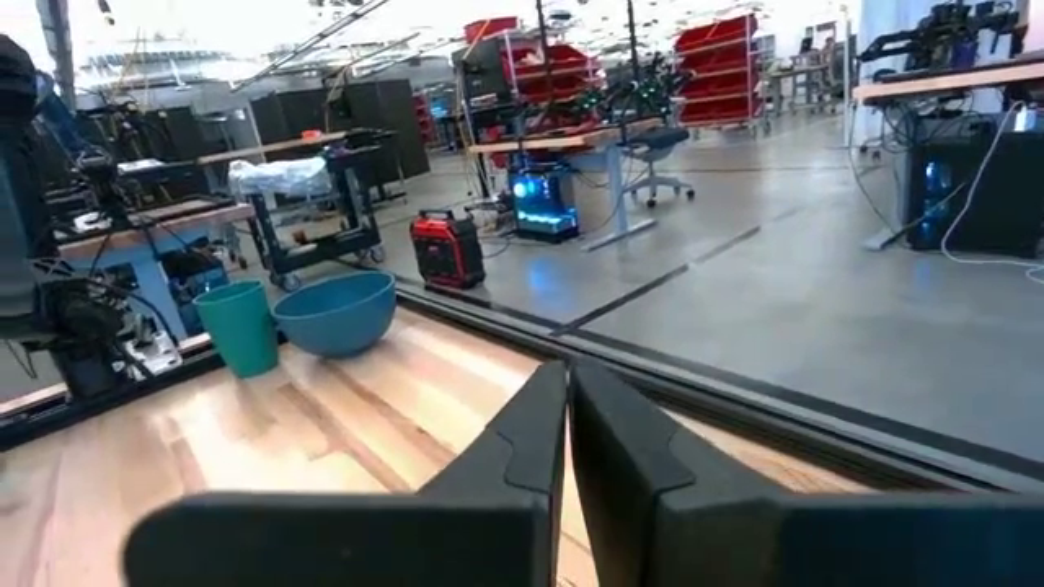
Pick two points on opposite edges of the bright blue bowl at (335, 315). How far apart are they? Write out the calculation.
True span ≈ 13.1 cm
Edge pixels: (281, 329), (394, 306)
Span in pixels = √((394 − 281)² + (329 − 306)²) = 115 px
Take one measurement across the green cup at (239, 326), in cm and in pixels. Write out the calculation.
True span ≈ 11.9 cm
Edge pixels: (226, 285), (255, 375)
Span in pixels = √((255 − 226)² + (375 − 285)²) = 95 px
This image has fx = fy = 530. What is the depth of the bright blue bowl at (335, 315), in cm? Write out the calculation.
Depth = focal length × true span ÷ span in pixels = 530 × 13.1 ÷ 115 = 60.4 cm
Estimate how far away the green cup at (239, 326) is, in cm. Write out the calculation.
Depth = focal length × true span ÷ span in pixels = 530 × 11.9 ÷ 95 = 66.4 cm
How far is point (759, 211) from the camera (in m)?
3.637
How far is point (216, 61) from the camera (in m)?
4.692
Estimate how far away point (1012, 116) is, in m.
2.141
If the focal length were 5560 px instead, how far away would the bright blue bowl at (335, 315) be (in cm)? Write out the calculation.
Depth = focal length × true span ÷ span in pixels = 5560 × 13.1 ÷ 115 = 633.4 cm
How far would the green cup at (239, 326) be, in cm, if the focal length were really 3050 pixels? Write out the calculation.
Depth = focal length × true span ÷ span in pixels = 3050 × 11.9 ÷ 95 = 382.1 cm
